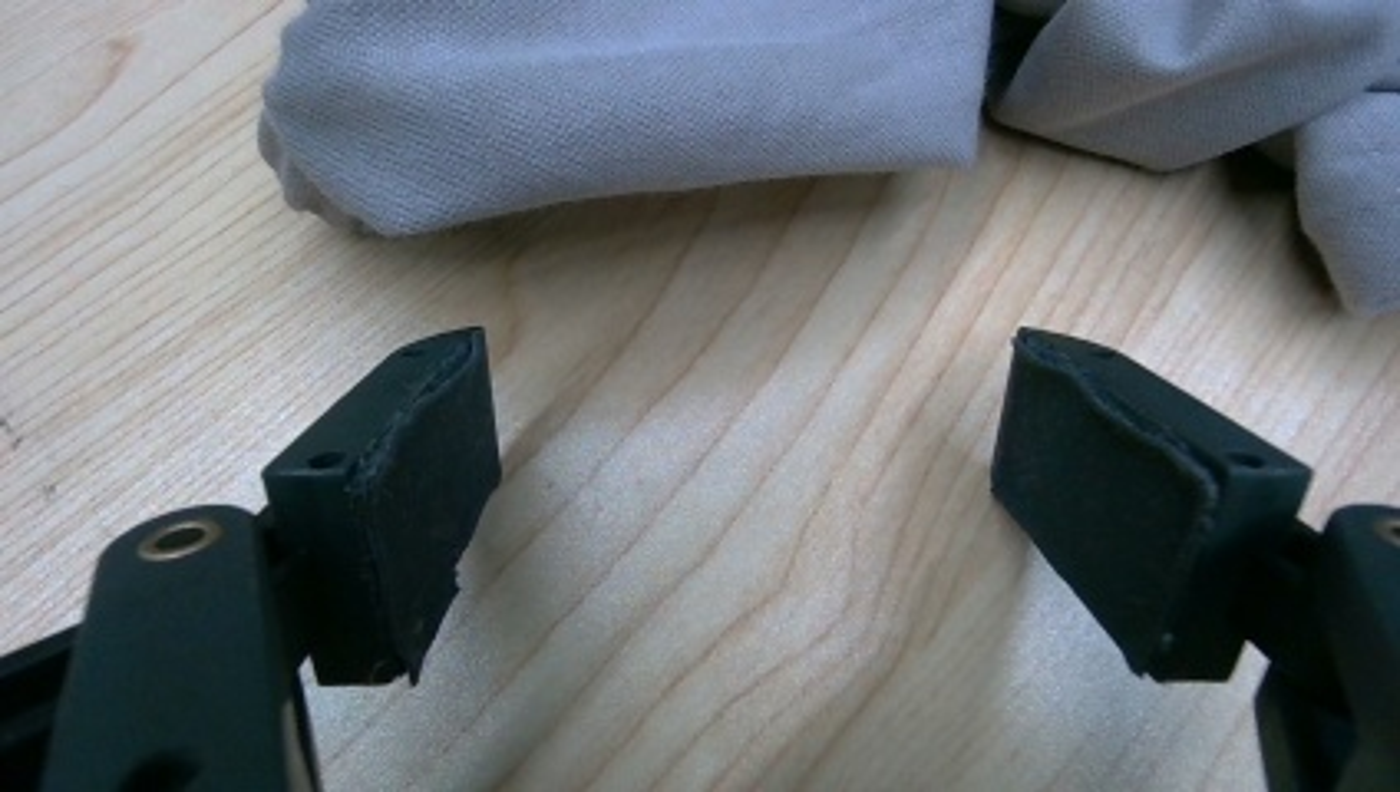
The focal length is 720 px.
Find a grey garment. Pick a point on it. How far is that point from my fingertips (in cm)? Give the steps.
Where the fingertips would meet: pixel (732, 365), depth ≈ 10.8 cm
Grey garment: pixel (463, 110), depth ≈ 9.1 cm
Forward = object depth − fingertip depth = 9.1 − 10.8 = -1.7 cm
Right of the fingertips ≈ -3.5 cm
Down from the fingertips ≈ -3.2 cm
Total distance = √(forward² + right² + down²) = √((-1.7)² + (-3.5)² + (-3.2)²) = 5.0 cm
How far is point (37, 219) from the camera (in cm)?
12.6
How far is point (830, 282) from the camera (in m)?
0.12
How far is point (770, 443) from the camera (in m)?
0.11
